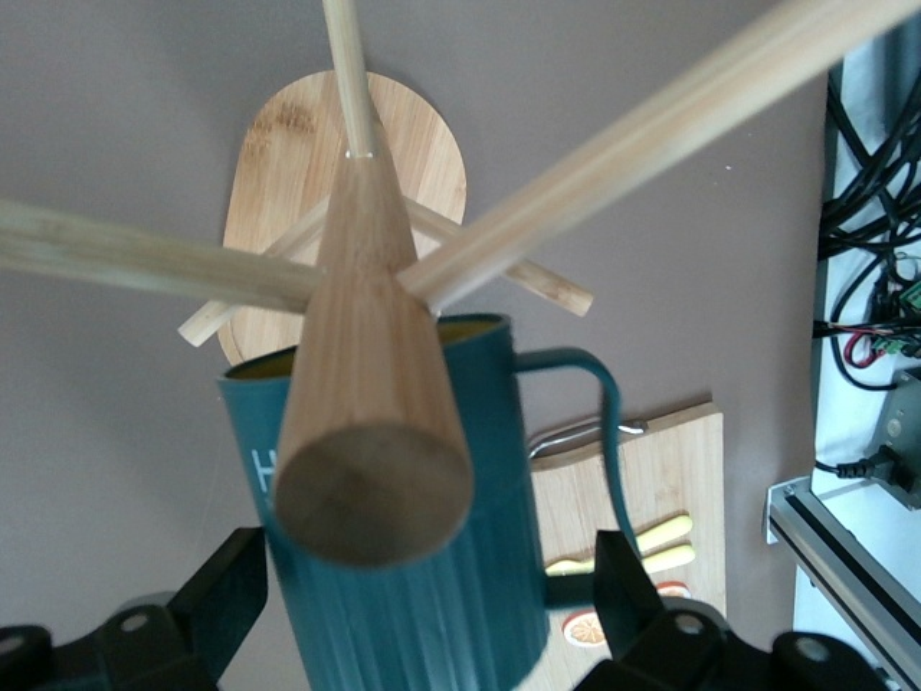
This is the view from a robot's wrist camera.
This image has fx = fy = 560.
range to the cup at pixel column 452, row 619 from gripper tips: 4.0 cm
